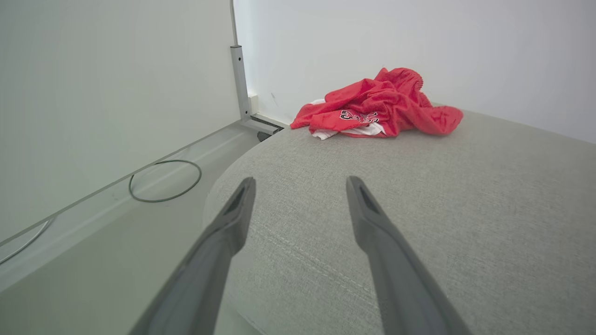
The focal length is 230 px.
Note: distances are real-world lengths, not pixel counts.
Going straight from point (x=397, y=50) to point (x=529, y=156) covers 48.1 centimetres.
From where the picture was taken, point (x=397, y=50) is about 63.6 centimetres away.
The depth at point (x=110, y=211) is 66.8 centimetres.
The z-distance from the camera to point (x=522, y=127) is 37.2 centimetres.
